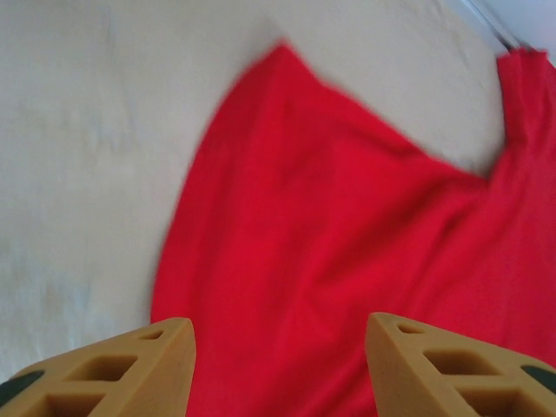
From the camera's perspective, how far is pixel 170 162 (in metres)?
0.215

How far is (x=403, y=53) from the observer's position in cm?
29.5

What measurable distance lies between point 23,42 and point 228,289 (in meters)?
0.184

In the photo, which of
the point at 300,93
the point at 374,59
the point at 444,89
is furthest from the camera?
the point at 444,89

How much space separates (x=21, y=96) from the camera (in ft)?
0.598

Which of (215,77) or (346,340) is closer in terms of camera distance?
(215,77)

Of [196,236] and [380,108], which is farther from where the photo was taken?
[380,108]

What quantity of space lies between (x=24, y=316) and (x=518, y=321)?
44.4 centimetres

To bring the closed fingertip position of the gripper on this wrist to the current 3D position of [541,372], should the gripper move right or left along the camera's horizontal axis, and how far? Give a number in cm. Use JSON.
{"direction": "right", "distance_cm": 4.8}

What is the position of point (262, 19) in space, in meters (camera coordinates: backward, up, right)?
(-0.239, 0.133, -0.008)

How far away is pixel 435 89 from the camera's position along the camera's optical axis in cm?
31.2

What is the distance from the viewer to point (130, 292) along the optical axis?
20.7 centimetres

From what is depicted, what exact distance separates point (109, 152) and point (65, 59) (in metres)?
0.056

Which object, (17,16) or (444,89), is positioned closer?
(17,16)

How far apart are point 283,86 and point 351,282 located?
0.512 ft

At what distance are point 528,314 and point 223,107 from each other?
0.394 metres

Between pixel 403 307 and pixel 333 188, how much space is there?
0.124m

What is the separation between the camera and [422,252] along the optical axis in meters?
0.298

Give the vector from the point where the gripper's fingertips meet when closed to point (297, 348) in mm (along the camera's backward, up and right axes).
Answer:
(-152, -69, 16)

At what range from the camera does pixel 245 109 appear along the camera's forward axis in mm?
229

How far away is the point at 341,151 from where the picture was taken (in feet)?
0.842

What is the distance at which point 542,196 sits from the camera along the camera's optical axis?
1.240 feet

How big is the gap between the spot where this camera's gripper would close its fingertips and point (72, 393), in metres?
0.050

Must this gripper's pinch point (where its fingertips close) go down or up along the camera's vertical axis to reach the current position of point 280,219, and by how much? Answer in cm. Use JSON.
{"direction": "up", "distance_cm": 2.5}

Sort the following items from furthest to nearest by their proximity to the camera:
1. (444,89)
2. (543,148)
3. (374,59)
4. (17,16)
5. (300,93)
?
(543,148), (444,89), (374,59), (300,93), (17,16)

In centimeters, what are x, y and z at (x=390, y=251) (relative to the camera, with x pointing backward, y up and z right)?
(-28.1, -3.7, 9.6)

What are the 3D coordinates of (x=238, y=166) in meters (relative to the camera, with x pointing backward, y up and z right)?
(-0.225, 0.026, -0.024)
